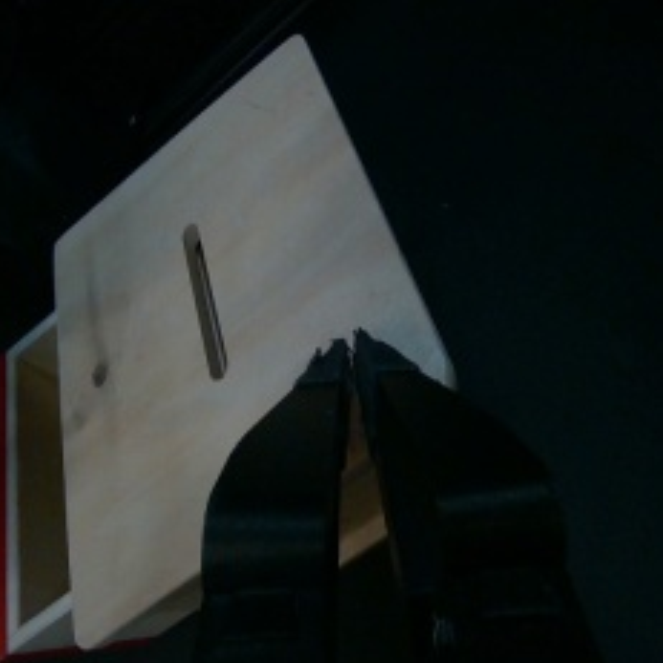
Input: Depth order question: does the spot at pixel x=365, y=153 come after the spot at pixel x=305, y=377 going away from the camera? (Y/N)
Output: Y
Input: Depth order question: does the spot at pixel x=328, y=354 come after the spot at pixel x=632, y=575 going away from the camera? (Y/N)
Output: N
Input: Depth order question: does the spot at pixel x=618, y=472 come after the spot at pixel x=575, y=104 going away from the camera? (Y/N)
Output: N
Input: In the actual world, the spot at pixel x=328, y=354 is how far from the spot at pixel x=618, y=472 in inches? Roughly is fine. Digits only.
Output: 6
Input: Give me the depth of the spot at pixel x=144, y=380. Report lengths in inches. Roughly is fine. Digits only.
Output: 7
